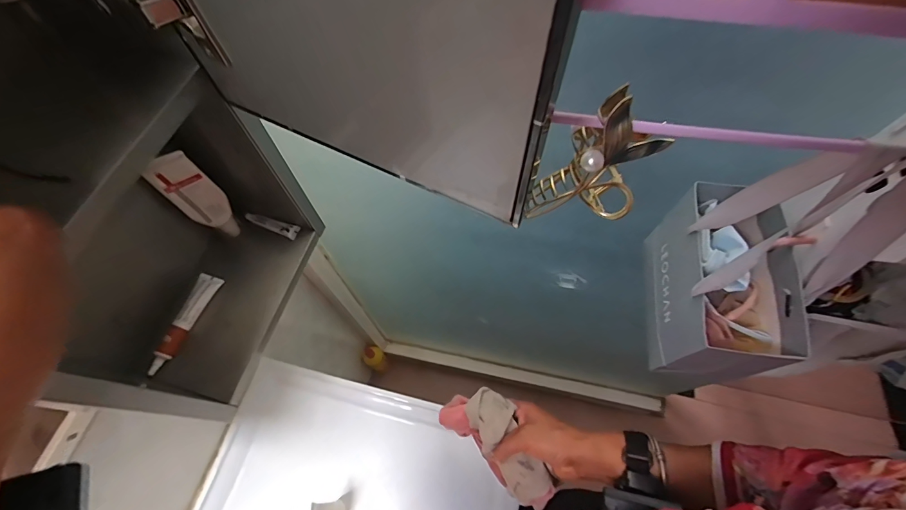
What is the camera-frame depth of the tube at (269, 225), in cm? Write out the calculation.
Edges: (245, 214), (297, 233)
True size across the line of sight ≈ 7.2 cm
Apparent size = sqrt((297 - 245)^2 + (233 - 214)^2) = 55 px
Focal length ≈ 390 px
Depth = focal length * true size / apparent size = 390 * 7.2 / 55 = 51.1 cm
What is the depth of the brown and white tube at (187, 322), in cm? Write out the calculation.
Edges: (214, 276), (147, 375)
True size across the line of sight ≈ 13.5 cm
Apparent size = sqrt((214 - 147)^2 + (375 - 276)^2) = 120 px
Depth = focal length * true size / apparent size = 390 * 13.5 / 120 = 43.9 cm
